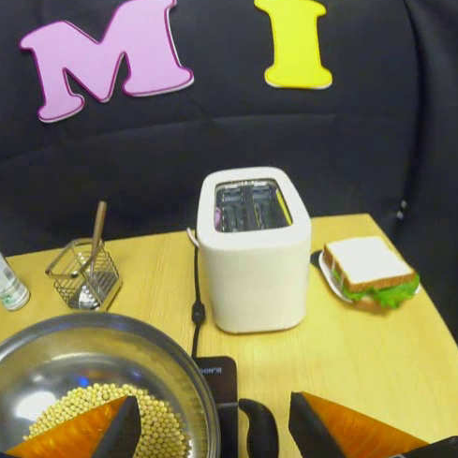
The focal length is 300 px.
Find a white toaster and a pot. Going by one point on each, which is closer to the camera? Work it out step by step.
White toaster: at (252, 217), depth ≈ 33.9 cm
Pot: at (85, 348), depth ≈ 29.6 cm
Compare the depths: 29.6 < 33.9
Closer to the camera: pot
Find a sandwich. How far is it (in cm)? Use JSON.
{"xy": [364, 264], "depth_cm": 38.3}
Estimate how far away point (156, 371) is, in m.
0.266
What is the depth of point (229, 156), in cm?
65.7
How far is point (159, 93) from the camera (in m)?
0.542
